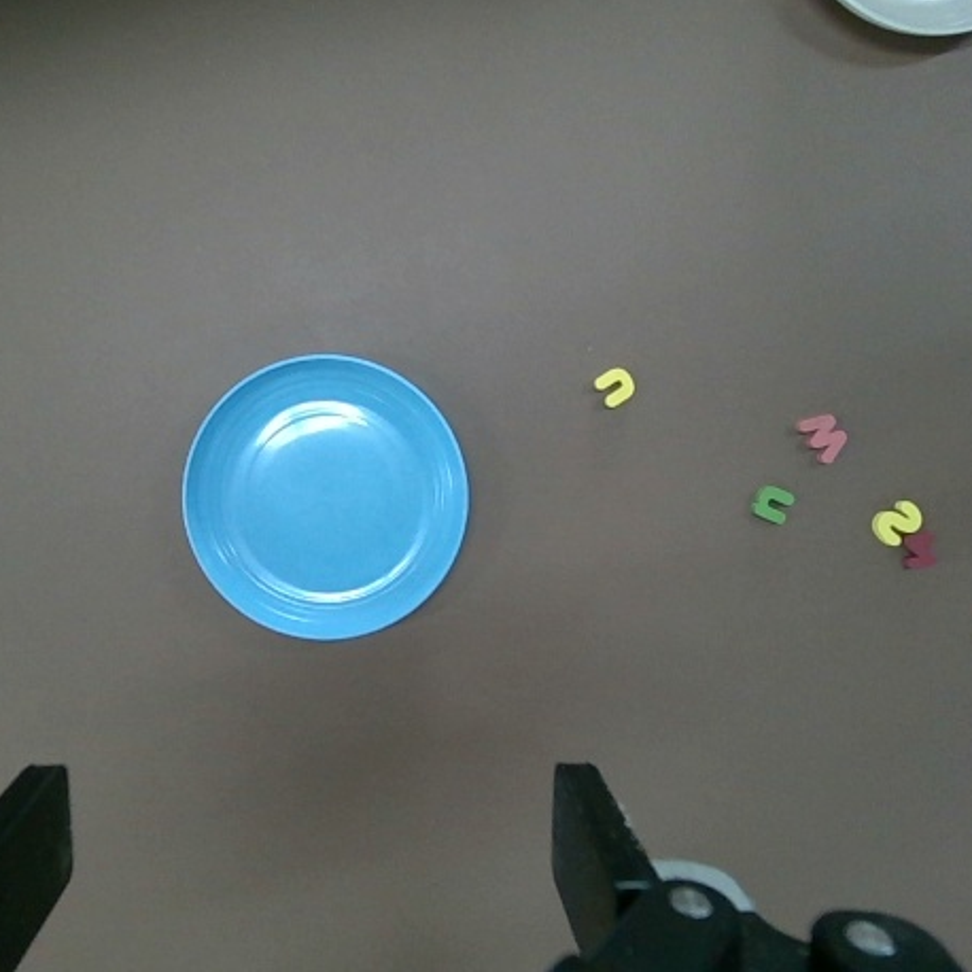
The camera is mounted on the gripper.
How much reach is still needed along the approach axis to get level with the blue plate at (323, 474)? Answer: approx. 42.5cm
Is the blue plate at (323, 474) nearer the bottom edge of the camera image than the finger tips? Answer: no
